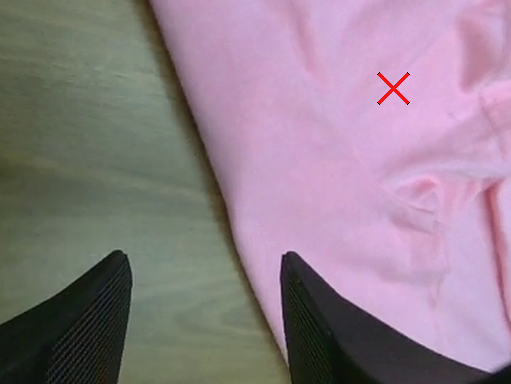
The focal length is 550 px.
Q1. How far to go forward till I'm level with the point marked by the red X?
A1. around 112 mm

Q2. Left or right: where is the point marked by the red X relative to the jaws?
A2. right

